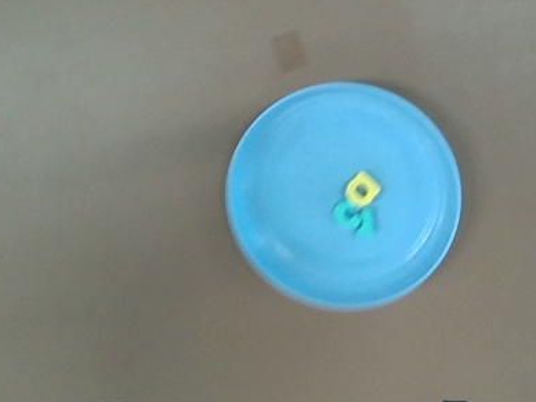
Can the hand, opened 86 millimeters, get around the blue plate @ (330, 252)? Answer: No.
